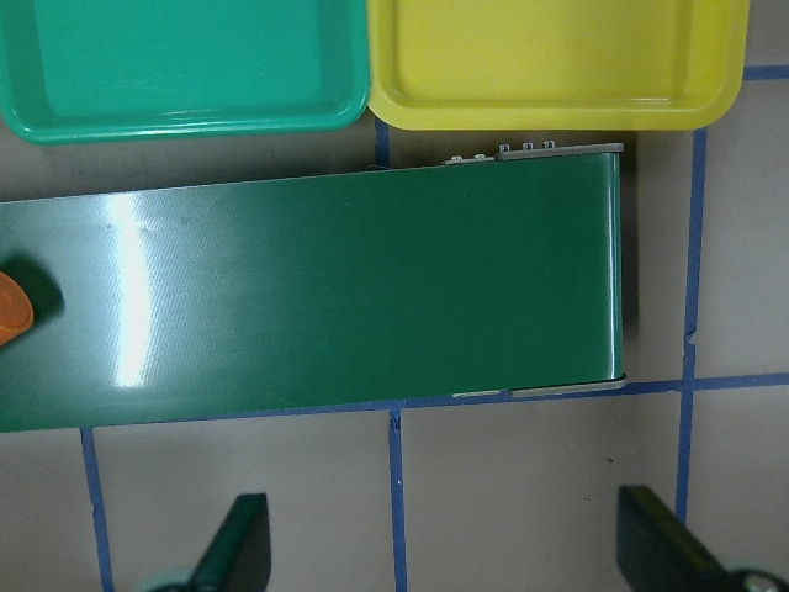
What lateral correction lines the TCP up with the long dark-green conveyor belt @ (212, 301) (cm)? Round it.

Left 13 centimeters

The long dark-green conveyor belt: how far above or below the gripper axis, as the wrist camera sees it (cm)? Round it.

Up 4 centimeters

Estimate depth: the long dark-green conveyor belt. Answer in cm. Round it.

37 centimeters

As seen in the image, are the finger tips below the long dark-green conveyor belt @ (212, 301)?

Yes

